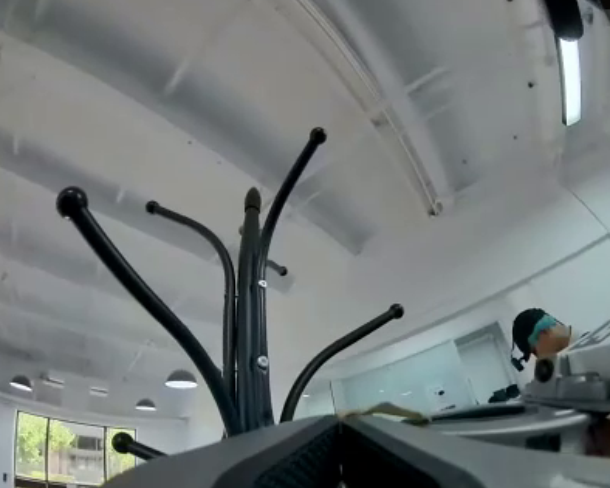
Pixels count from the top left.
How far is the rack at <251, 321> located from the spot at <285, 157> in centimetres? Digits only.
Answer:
231
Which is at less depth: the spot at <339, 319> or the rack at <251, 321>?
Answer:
rack at <251, 321>
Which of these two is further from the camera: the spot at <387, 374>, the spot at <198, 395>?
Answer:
spot at <198, 395>
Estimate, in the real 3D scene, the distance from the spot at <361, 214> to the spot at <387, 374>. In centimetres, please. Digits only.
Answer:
319
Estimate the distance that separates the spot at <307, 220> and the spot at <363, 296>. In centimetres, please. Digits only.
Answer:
121
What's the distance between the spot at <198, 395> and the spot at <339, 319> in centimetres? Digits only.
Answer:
464
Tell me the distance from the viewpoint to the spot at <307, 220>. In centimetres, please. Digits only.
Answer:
278
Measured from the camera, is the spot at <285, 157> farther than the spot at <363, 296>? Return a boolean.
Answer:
false
